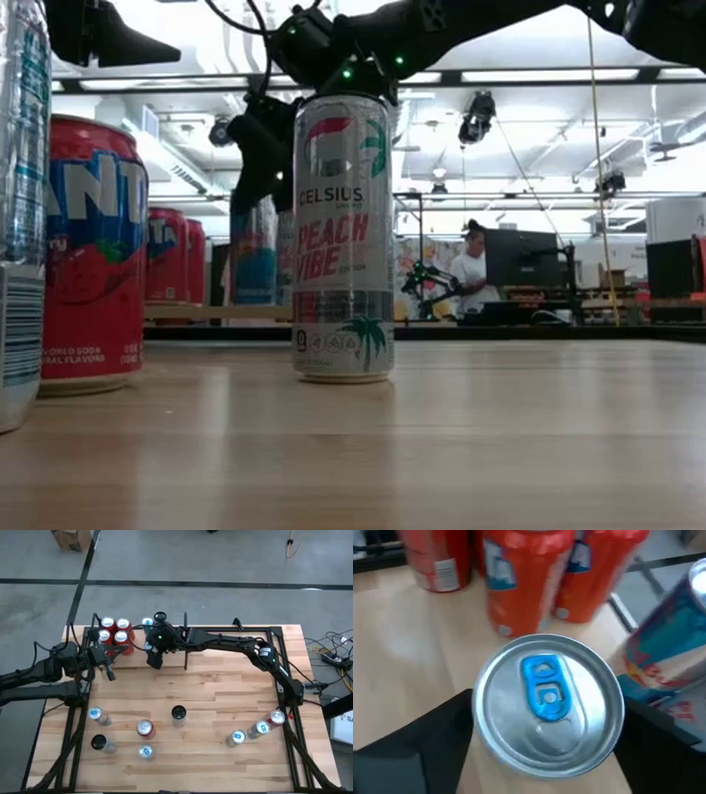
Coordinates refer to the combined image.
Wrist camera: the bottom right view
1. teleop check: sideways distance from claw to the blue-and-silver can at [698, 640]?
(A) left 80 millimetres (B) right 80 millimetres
(B) right 80 millimetres
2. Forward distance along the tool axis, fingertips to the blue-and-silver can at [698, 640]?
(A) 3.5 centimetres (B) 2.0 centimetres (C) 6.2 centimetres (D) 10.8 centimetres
(B) 2.0 centimetres
